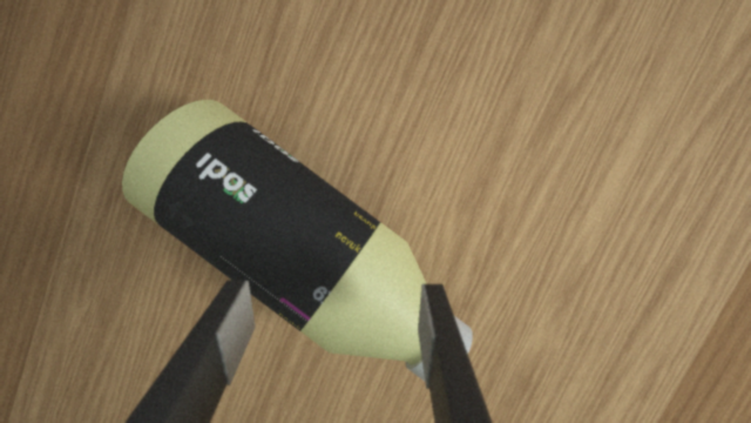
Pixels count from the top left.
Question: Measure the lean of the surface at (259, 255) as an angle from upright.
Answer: 84°.

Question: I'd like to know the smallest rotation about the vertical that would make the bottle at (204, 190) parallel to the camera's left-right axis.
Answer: 36°.

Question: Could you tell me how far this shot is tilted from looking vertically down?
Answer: 8°.

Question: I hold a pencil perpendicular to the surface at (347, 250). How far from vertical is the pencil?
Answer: 36°.

